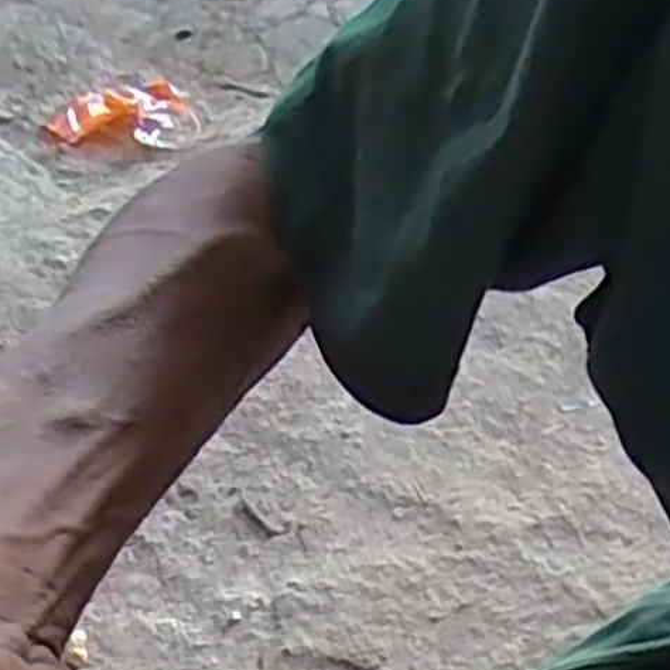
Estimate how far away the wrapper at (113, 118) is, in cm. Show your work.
Opposite edges: (43, 126), (201, 125)
Actual span ≈ 18.6 cm
Apparent span = sqrt((201 - 43)^2 + (126 - 125)^2) = 158 px
Focal length ≈ 1020 px
Depth = focal length * actual span / apparent span = 1020 * 18.6 / 158 = 120.1 cm
